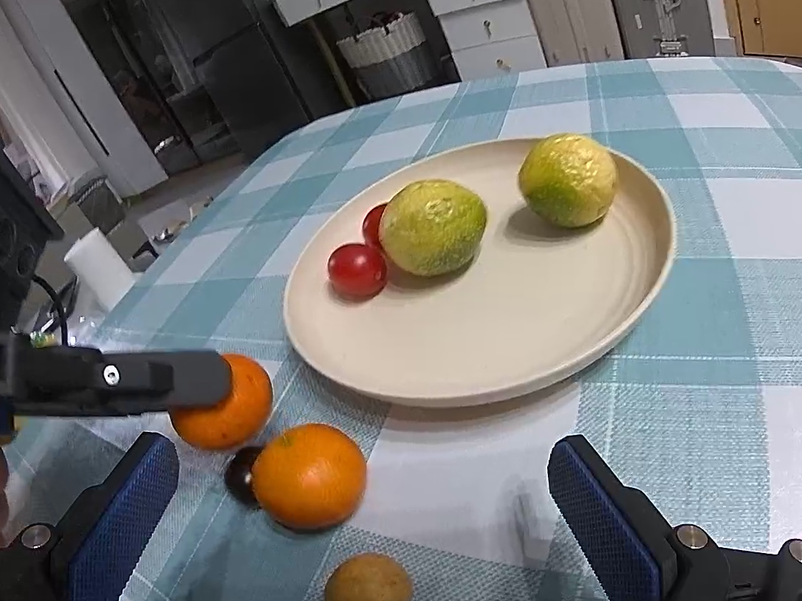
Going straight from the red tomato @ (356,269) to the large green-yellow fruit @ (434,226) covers 5.1 cm.
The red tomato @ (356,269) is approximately 3.1 cm in width.
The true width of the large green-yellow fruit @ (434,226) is 4.8 cm.
